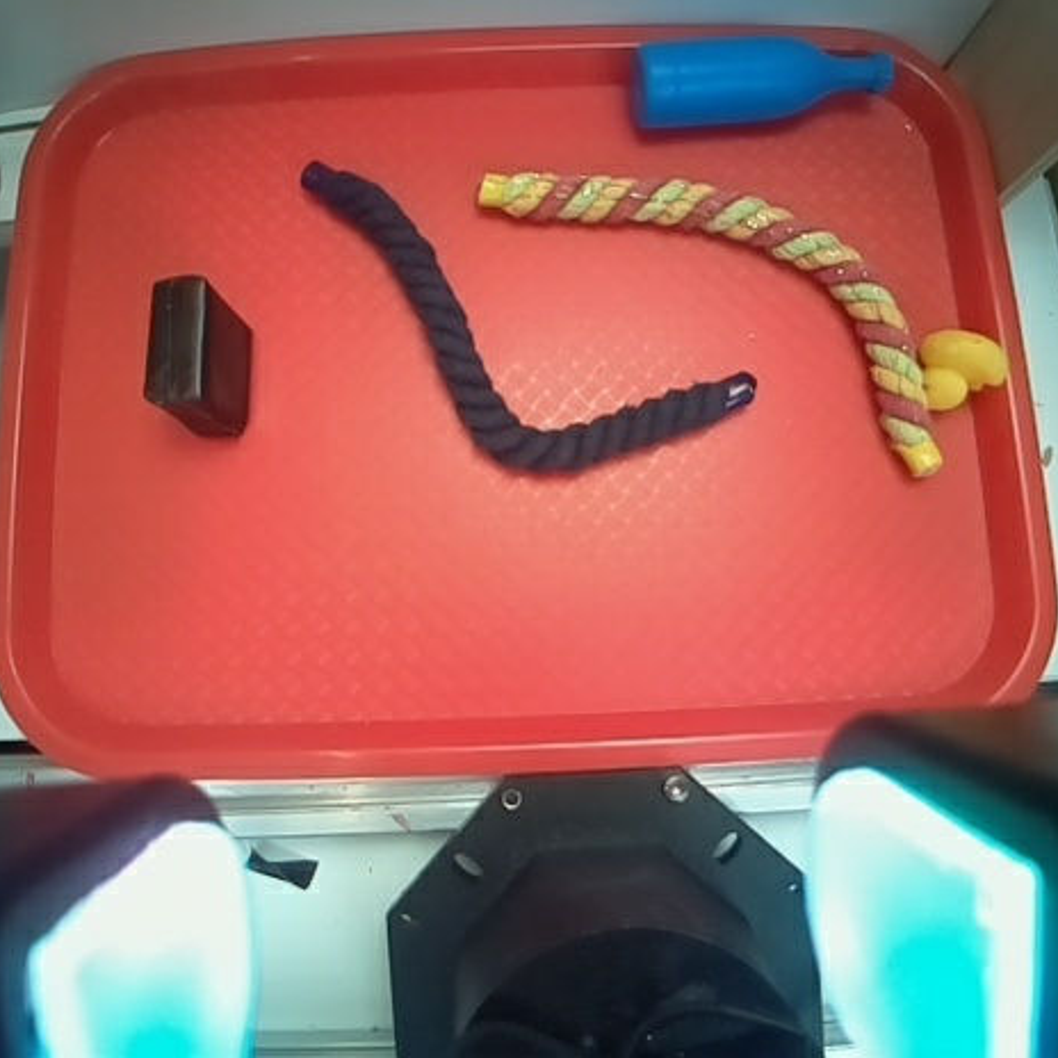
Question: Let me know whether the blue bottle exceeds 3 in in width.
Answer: no

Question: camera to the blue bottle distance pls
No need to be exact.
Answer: about 12 in

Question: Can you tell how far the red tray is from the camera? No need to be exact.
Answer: about 12 in

